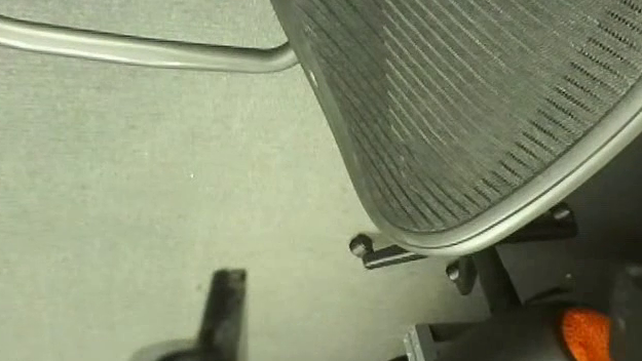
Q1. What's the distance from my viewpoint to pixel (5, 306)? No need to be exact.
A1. I'd say 2.05 m.

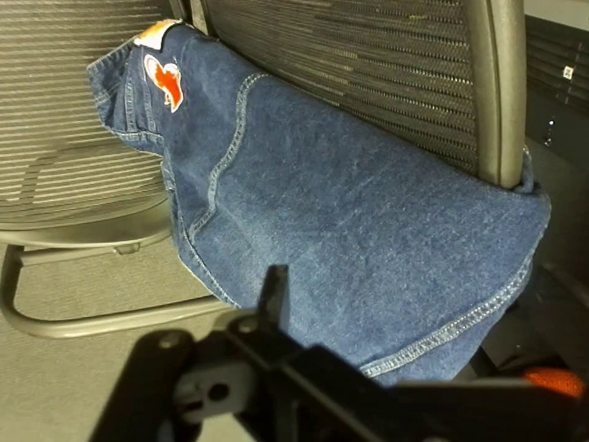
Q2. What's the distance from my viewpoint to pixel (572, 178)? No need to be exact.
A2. I'd say 1.47 m.

